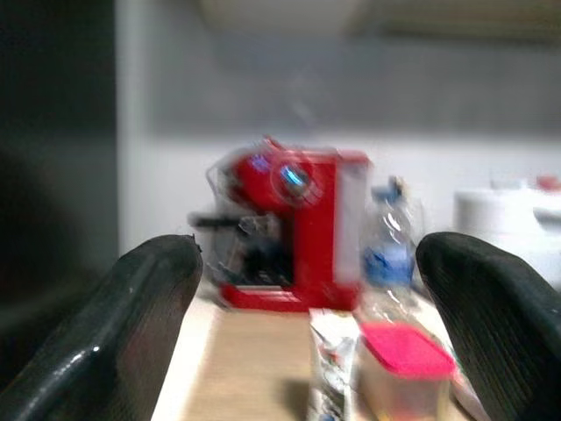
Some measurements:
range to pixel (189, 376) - 386 mm
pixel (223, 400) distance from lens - 343 mm
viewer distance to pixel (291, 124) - 827 mm
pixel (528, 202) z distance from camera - 589 mm
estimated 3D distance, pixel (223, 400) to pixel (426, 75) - 796 mm
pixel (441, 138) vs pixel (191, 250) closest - Pixel (191, 250)
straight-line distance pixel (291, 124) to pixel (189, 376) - 593 mm
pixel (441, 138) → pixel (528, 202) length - 296 mm
